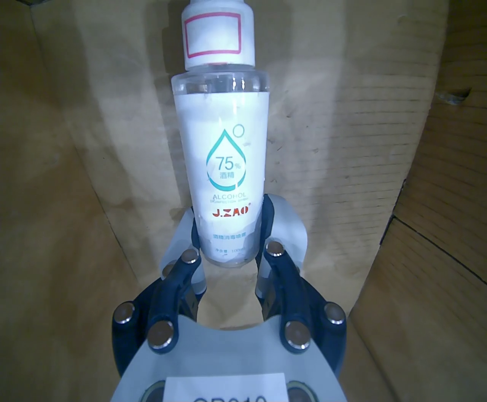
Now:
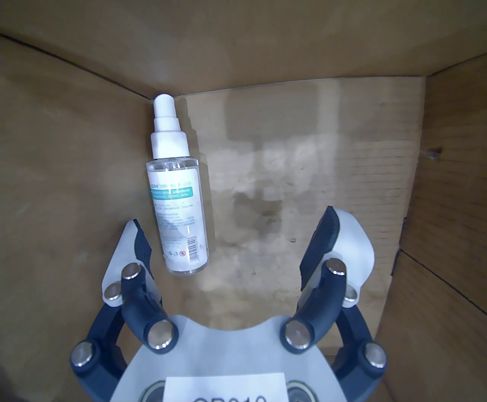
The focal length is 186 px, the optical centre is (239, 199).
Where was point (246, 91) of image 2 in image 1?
out of view
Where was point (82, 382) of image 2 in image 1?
on the gripper
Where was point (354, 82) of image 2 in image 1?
out of view
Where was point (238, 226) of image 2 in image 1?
hidden
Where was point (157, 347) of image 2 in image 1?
on the gripper
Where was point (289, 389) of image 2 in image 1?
on the gripper
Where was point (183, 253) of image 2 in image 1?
moved
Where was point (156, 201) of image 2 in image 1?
moved
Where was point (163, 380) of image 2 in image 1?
on the gripper
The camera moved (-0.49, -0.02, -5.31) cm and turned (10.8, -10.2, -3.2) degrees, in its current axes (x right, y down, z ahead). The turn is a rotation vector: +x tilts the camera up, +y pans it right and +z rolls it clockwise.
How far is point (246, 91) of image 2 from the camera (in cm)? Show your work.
In image 1: out of view, so can't triangulate
Estimated depth ~ 15.0 cm
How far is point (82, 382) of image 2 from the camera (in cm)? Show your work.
In image 1: it moves with the camera, so can't triangulate
Estimated depth ~ 5.7 cm
